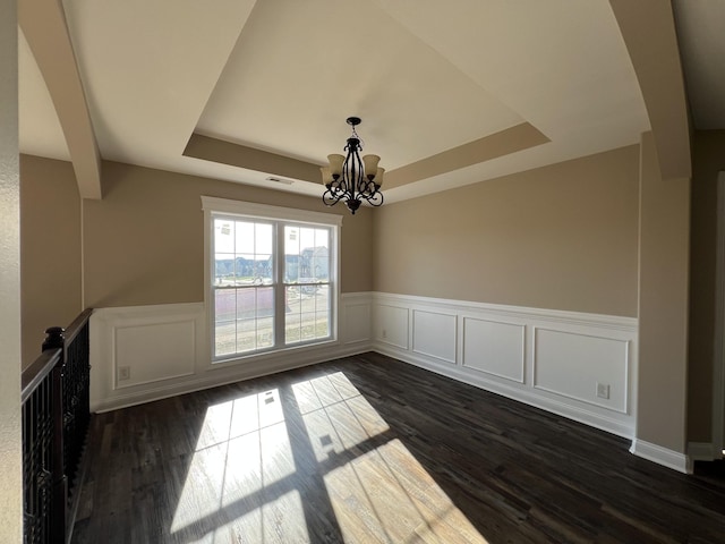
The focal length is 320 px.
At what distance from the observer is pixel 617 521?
73.0 inches

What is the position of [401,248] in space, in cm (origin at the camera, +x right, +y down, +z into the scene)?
(59, -35, 485)

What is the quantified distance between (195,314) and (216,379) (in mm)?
815

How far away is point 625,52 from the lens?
1653 mm

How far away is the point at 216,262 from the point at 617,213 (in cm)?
418

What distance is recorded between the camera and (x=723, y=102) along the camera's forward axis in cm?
211

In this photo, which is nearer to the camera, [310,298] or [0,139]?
[0,139]

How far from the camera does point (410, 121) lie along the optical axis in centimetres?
276

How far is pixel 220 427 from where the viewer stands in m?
2.80

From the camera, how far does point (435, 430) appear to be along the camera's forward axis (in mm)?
2814

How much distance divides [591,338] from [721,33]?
2300 millimetres

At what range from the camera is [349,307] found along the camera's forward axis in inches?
200

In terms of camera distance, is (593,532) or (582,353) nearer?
(593,532)

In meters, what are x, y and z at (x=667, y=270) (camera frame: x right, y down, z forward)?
(2.28, -0.01, 2.39)

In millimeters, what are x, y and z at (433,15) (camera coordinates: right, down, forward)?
(319, -1156, 1444)

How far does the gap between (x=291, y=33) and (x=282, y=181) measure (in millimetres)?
2170

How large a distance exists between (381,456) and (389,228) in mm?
3379

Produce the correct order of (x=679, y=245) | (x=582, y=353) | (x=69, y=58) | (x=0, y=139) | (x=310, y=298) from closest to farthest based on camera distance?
(x=0, y=139) → (x=69, y=58) → (x=679, y=245) → (x=582, y=353) → (x=310, y=298)

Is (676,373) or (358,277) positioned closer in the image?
(676,373)

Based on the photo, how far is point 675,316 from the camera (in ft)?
7.74

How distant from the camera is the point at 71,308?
3.10 meters

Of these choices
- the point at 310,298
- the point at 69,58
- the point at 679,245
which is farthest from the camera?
the point at 310,298

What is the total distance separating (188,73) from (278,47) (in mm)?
523
